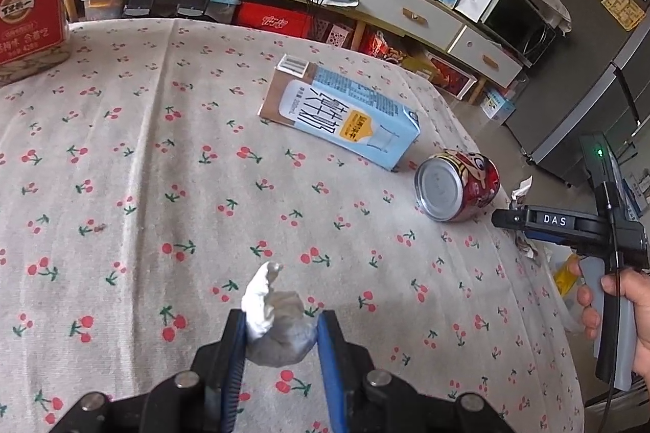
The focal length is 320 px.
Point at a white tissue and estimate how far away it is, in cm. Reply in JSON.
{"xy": [281, 334], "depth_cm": 11.6}
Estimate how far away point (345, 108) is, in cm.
21.3
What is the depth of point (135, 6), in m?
0.714
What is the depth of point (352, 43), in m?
1.075
